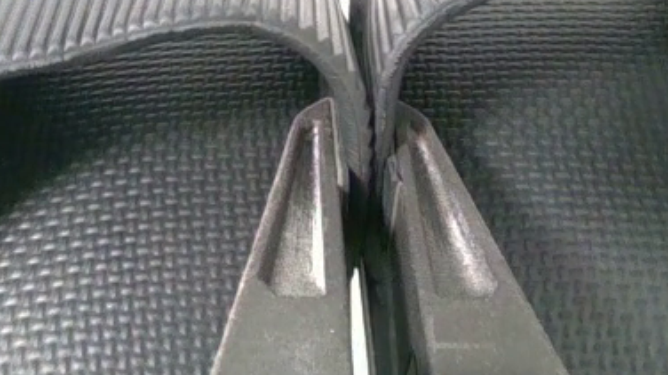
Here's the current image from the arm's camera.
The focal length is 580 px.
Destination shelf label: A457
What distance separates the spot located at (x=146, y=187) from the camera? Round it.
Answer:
16 cm
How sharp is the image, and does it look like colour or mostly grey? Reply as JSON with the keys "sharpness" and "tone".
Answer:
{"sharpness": "somewhat soft", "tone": "mostly grey"}
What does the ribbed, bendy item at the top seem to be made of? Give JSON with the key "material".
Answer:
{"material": "rubber or foam"}
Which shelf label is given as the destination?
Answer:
The destination shelf label is A457.
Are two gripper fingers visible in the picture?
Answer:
Yes, two are visible.
